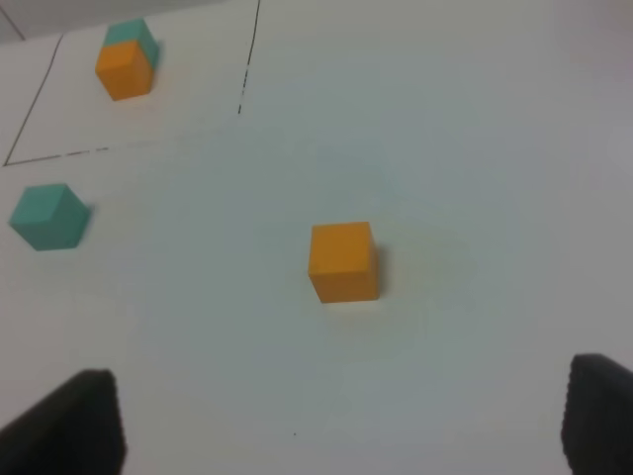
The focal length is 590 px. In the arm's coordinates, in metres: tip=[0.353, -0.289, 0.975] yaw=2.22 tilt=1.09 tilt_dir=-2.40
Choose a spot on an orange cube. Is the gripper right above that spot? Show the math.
Orange cube: pixel (342, 261)
Spot straight below the gripper: below the image
Gap right in the image ≈ -0.021 m
Gap up in the image ≈ 0.176 m
Image right, in the arm's axes = (cos(yaw), sin(yaw)) = (cos(2.22), sin(2.22)) = (-0.605, 0.797)
Image up, in the arm's axes = (-sin(yaw), cos(yaw)) = (-0.797, -0.605)
Move = gap right × image right + gap up × image up = -0.021 × (-0.605, 0.797) + 0.176 × (-0.797, -0.605) = (-0.128, -0.123) m
Goal = tip + move = (0.353, -0.289) + (-0.128, -0.123) = (0.225, -0.412) m
Length of the move = √((-0.128)² + (-0.123)²) = 0.178 m
Lined up (within 0.02 m)? 0.178 ≥ 0.02, so no
